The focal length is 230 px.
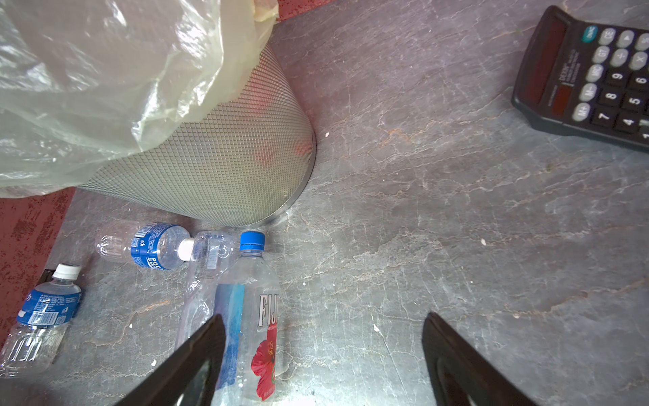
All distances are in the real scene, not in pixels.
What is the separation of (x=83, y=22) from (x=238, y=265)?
231 millimetres

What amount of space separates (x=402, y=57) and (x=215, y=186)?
1.033 ft

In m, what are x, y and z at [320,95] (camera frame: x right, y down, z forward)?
(0.000, -0.158, 0.373)

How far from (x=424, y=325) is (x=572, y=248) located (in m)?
0.221

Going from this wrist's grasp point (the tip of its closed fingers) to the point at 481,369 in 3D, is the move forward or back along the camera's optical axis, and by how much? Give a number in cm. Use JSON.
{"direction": "back", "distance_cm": 2.9}

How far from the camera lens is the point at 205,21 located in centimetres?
10.4

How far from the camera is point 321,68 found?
392 millimetres

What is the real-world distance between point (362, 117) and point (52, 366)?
2.150 ft

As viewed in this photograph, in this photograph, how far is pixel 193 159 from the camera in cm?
18.9

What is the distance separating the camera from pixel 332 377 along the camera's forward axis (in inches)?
9.61

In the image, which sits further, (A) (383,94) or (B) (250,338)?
(A) (383,94)

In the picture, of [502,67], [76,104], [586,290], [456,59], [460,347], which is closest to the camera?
[460,347]

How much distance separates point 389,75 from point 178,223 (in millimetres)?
415

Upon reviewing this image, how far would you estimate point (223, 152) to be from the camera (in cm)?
20.4

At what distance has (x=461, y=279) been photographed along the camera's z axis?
230 mm

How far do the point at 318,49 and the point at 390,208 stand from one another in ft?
0.997

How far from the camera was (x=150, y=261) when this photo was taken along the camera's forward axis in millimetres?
321

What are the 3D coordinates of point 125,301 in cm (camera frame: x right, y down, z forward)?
(-33.1, 16.2, 38.5)

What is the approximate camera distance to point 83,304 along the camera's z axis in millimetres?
419

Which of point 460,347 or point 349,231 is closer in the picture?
point 460,347

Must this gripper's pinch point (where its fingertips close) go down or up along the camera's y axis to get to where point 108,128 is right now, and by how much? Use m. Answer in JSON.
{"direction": "up", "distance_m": 0.082}

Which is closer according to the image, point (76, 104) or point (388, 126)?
point (76, 104)

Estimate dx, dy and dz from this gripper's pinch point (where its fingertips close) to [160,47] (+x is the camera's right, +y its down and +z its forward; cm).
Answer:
(-7.3, -11.4, 0.8)

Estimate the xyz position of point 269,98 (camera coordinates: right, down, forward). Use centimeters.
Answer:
(-5.1, -9.4, 23.0)

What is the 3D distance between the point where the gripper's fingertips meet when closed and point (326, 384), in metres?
0.200

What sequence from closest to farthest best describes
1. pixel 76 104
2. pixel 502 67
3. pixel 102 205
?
pixel 76 104, pixel 502 67, pixel 102 205

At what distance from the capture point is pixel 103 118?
106 millimetres
